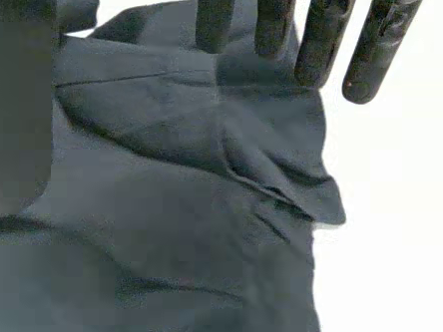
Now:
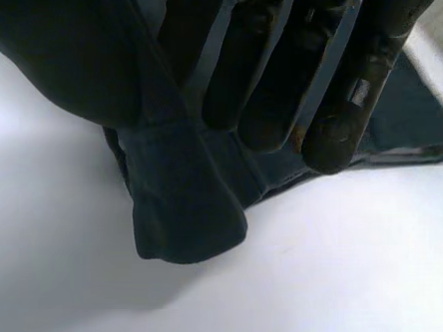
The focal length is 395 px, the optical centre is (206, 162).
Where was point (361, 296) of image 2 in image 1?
out of view
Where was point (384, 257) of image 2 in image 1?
out of view
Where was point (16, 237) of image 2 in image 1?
out of view
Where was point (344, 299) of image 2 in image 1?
out of view
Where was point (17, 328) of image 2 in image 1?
out of view
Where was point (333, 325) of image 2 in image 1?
out of view
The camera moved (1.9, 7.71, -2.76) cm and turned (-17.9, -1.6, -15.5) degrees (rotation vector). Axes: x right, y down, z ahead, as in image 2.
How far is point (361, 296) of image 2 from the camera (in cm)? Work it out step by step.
Same point in image 1: out of view, so can't triangulate
Depth ≈ 21.9 cm
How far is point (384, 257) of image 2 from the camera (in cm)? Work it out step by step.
Same point in image 1: out of view, so can't triangulate
Depth ≈ 24.9 cm
